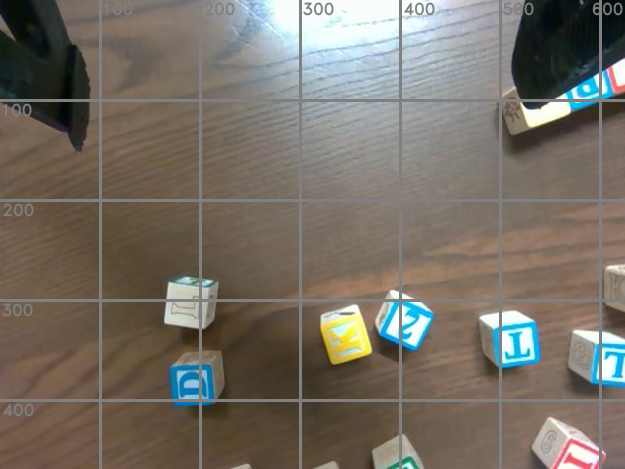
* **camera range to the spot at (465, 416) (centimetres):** 32.9
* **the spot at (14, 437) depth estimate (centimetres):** 34.5
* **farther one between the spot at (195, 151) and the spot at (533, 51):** spot at (195, 151)
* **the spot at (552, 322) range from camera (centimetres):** 32.2
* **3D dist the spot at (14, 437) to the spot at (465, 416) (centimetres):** 36.8
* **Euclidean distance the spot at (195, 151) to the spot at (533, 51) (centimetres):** 27.4
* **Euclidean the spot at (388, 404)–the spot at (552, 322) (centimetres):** 14.1
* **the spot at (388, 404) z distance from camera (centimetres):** 33.1
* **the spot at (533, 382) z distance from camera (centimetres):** 32.6
